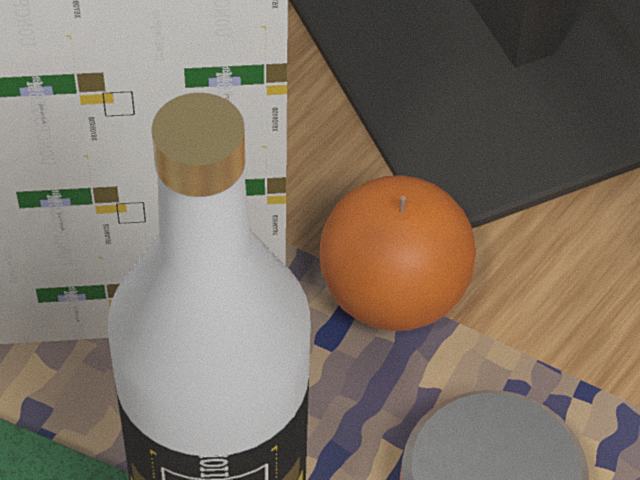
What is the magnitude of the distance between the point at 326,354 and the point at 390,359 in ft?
0.104

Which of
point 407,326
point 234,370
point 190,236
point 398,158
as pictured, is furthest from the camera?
point 398,158

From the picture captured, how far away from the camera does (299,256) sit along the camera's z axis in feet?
2.971

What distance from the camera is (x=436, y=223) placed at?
83.6 centimetres

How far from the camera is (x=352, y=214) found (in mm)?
842

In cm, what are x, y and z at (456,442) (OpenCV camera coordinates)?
(6.2, 9.2, 80.5)

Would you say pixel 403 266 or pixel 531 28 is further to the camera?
pixel 531 28

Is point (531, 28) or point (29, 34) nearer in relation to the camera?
point (29, 34)

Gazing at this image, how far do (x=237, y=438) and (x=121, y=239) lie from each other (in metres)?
0.174

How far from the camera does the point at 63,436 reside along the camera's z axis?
843 mm

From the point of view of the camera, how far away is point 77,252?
812mm

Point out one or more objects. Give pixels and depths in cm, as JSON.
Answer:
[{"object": "bottle", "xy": [209, 319], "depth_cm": 62.0}]

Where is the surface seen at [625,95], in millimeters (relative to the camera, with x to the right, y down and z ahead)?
(166, -79, 959)

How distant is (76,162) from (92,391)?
0.146 m

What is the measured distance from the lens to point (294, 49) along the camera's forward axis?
98.7cm

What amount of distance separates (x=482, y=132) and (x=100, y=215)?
24.4 centimetres

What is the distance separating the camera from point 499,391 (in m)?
0.824

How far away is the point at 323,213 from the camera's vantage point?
0.922 metres
